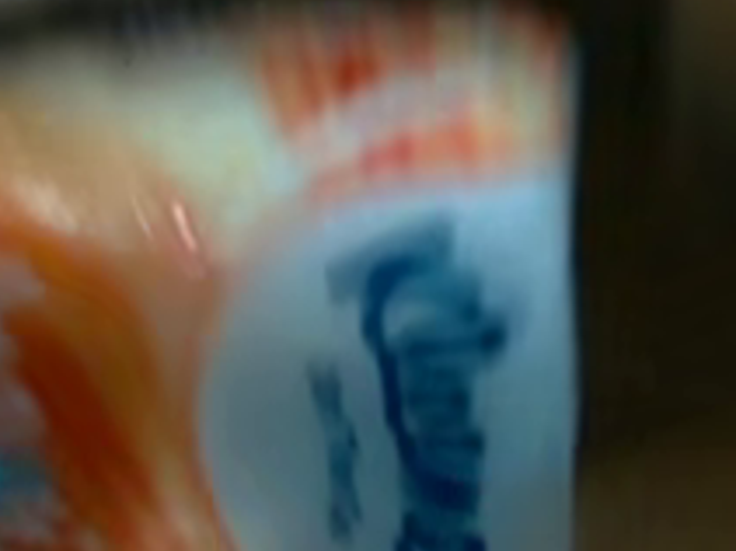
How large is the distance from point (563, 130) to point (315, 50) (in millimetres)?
16

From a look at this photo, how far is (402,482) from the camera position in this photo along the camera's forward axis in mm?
76

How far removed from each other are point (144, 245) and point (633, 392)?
5.5 cm

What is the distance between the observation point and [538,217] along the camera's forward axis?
0.070m

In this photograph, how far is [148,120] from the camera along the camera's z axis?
0.223 ft

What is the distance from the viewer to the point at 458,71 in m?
0.067

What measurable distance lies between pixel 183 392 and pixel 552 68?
31mm

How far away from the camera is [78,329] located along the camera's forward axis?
2.84 inches

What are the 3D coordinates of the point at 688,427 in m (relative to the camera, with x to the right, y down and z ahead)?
(0.029, 0.014, 0.110)

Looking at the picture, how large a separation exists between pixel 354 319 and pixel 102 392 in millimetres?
18

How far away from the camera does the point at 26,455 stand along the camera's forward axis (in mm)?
76

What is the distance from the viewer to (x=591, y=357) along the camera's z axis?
107 millimetres

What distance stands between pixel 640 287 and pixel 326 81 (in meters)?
0.046

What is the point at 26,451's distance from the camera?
0.249ft

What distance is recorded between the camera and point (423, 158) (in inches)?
2.68

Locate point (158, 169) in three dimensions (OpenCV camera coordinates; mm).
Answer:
(-13, -7, 68)

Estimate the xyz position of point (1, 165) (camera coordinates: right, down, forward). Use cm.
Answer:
(-2.3, -0.7, 6.9)
